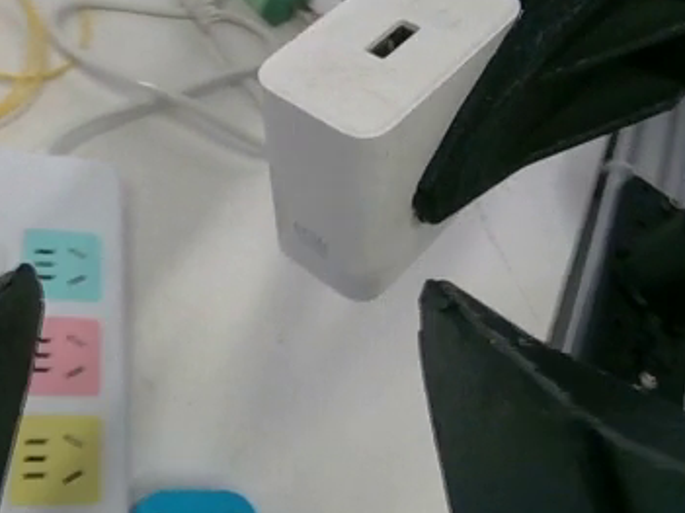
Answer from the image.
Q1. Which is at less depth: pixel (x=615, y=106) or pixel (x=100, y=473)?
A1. Pixel (x=615, y=106)

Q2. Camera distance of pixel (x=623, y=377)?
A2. Roughly 0.479m

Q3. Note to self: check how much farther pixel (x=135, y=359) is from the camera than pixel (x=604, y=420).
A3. Roughly 0.269m

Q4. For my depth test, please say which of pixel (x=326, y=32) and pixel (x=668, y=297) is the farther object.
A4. Pixel (x=668, y=297)

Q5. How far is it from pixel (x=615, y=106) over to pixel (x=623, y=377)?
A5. Roughly 0.327m

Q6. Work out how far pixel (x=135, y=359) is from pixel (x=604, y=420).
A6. Roughly 0.298m

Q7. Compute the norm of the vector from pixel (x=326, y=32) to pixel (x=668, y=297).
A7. Roughly 0.412m

